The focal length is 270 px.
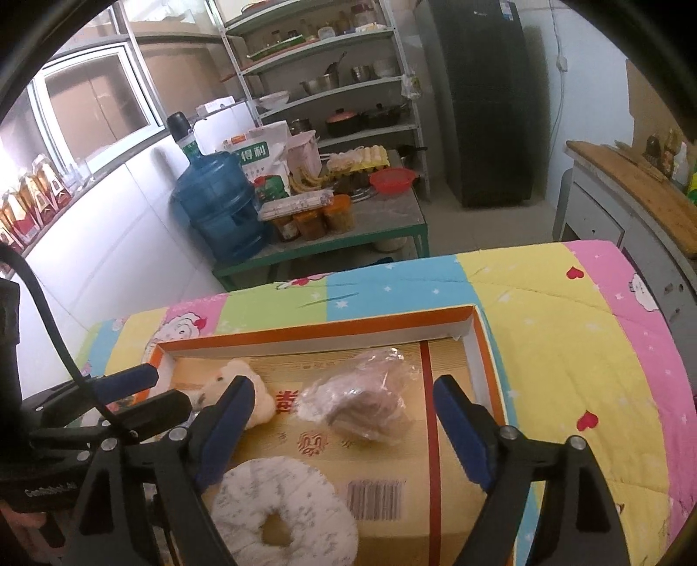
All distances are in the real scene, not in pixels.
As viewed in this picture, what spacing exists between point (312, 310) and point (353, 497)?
6.55 inches

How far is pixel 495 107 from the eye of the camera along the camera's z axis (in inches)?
41.95

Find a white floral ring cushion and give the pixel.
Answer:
(279,518)

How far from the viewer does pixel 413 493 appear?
120 millimetres

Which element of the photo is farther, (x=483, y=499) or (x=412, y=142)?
(x=412, y=142)

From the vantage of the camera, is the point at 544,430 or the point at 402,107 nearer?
the point at 544,430

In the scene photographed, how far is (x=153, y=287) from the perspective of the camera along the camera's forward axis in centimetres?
67.1

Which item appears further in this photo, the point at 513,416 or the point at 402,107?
the point at 402,107

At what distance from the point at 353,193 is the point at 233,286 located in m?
0.632

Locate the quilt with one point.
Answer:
(588, 392)

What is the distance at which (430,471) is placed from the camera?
12.6 centimetres

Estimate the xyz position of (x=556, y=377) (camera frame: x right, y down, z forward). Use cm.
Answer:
(14.9, 5.2, 14.0)

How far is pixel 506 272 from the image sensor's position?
8.40 inches

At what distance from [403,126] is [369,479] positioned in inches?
71.79

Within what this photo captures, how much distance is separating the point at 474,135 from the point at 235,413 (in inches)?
69.08

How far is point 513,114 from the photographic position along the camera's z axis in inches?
42.18

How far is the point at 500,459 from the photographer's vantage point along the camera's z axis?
0.063 metres

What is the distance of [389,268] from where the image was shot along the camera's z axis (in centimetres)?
25.8

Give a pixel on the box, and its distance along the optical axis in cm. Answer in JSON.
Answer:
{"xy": [314, 335], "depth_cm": 19.5}

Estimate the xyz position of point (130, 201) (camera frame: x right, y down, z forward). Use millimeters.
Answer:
(-655, -314, 572)
